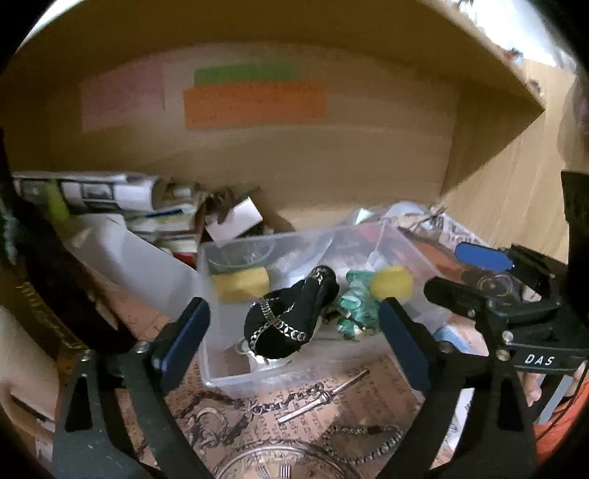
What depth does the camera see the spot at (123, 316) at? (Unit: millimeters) It's roughly 189mm from the lens.
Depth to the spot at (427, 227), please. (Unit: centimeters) About 46.9cm from the camera.
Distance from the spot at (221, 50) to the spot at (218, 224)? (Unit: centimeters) ~23.8cm
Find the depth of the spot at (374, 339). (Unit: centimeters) 16.0cm from the camera.
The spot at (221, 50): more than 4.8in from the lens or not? Yes
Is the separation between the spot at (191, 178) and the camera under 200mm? No
